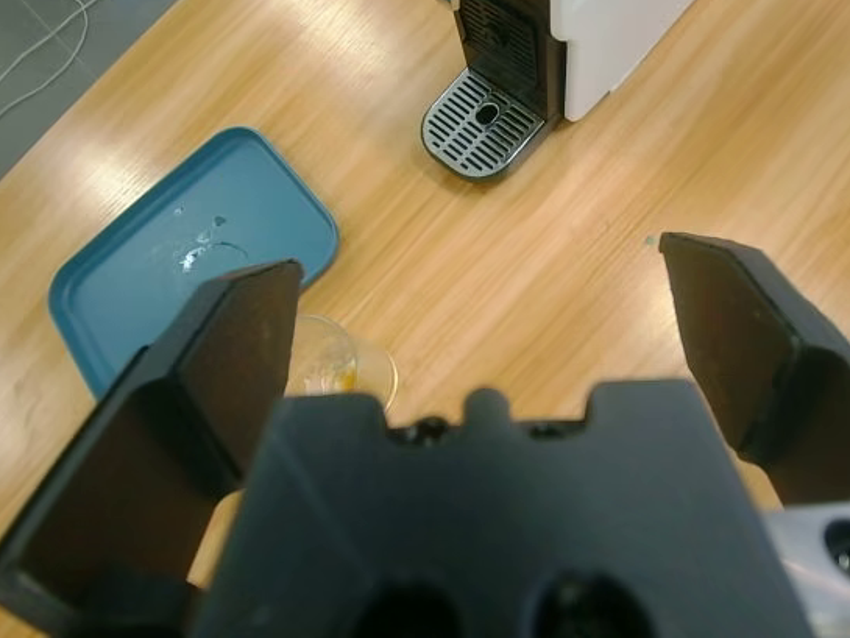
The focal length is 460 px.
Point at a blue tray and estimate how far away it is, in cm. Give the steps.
Pixel: (178, 253)
Edge pixels: (54, 322), (306, 185)
Apparent size = √((306 − 54)² + (322 − 185)²) = 287 px
Physical size ≈ 25.0 cm
Depth = focal length × physical size ÷ apparent size = 460 × 25.0 ÷ 287 = 40.1 cm
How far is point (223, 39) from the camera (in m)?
0.449
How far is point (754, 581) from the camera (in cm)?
4.0
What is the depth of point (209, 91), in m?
0.437
